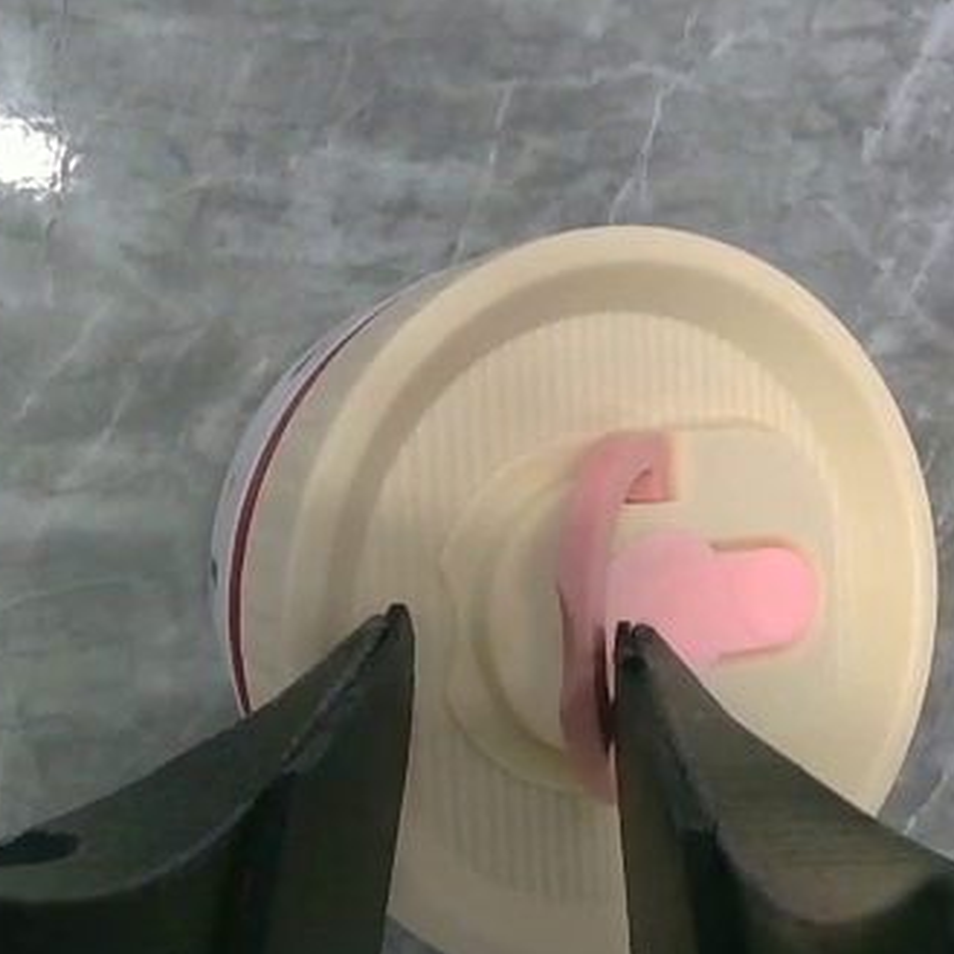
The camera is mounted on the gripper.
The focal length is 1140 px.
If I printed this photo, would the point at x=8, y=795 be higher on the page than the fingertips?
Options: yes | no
no
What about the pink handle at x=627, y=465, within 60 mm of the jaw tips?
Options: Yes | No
Yes
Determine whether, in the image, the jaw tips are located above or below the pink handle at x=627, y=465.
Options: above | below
below
